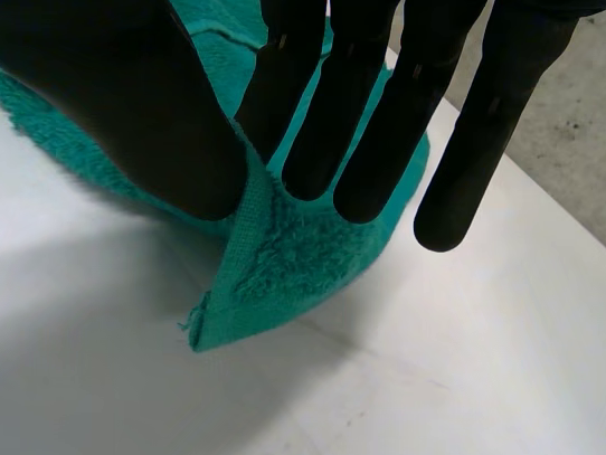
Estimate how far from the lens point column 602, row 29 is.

about 504 mm

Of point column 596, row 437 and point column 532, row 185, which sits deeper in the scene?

point column 532, row 185

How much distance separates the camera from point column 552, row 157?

about 560 mm

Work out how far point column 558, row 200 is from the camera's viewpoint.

about 565 mm

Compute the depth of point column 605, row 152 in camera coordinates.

about 526 mm

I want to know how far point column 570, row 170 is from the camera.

about 551 mm

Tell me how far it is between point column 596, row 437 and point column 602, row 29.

about 478 mm

